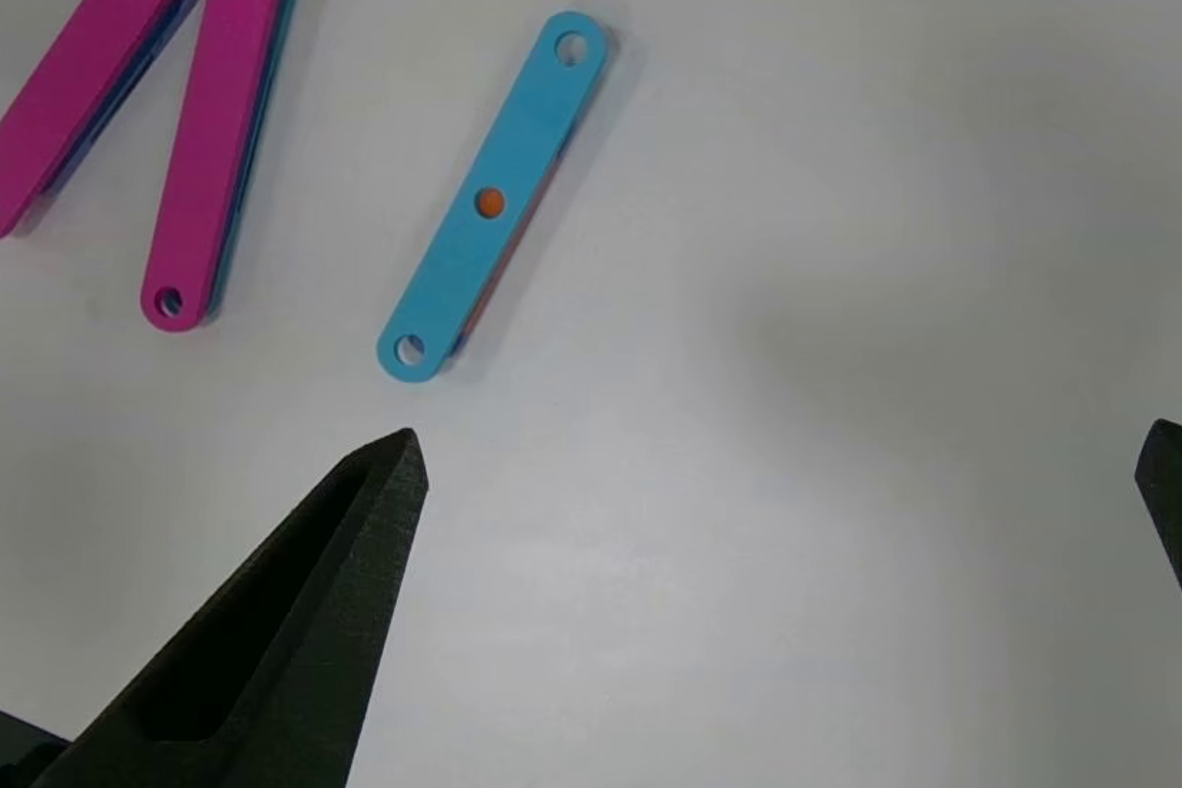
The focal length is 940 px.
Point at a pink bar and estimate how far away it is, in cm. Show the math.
Pixel: (102, 39)
Opposite edges: (35, 69), (96, 113)
Apparent span = √((96 - 35)² + (113 - 69)²) = 75 px
True span ≈ 2.3 cm
Distance from the camera = focal length × true span / apparent span = 940 × 2.3 / 75 = 28.8 cm
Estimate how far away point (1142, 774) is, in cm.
29.5
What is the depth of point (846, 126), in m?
0.278
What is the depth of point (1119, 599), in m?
0.289
